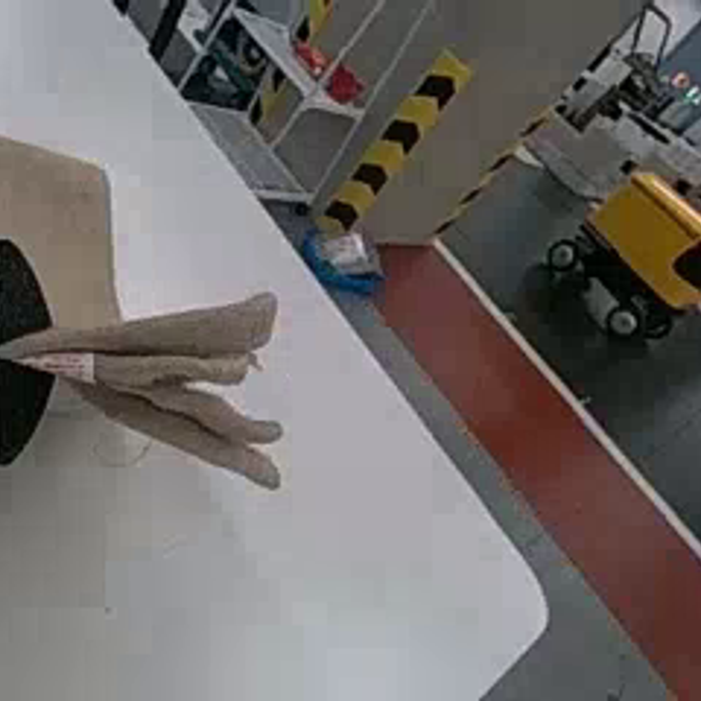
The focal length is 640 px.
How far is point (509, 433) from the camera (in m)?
2.32
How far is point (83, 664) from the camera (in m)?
0.28
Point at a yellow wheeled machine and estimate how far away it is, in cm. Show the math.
Position in the image: (649, 255)
Edges: (600, 208), (689, 309)
Size in the image = √((689 - 600)² + (309 - 208)²) = 135 px
Real size ≈ 74.4 cm
Distance from the camera = focal length × real size / size in the image = 640 × 74.4 / 135 = 352.7 cm
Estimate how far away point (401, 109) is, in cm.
223.4
